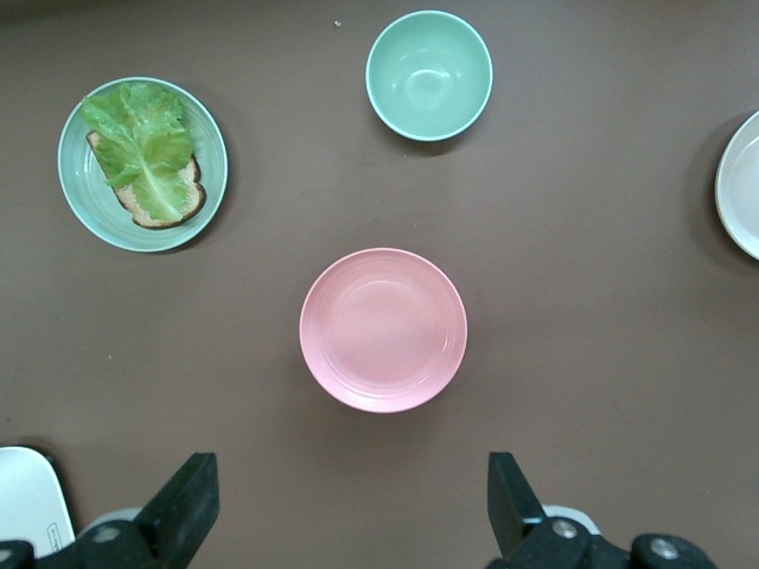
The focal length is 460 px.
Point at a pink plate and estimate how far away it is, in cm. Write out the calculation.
Position in the image: (383, 317)
Edge pixels: (300, 330), (466, 330)
Apparent size = 466 - 300 = 166 px
Actual size ≈ 19.7 cm
Distance from the camera = focal length * actual size / apparent size = 460 * 19.7 / 166 = 54.6 cm
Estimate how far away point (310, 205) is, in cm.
55.6
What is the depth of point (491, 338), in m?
0.566
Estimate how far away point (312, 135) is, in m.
0.547
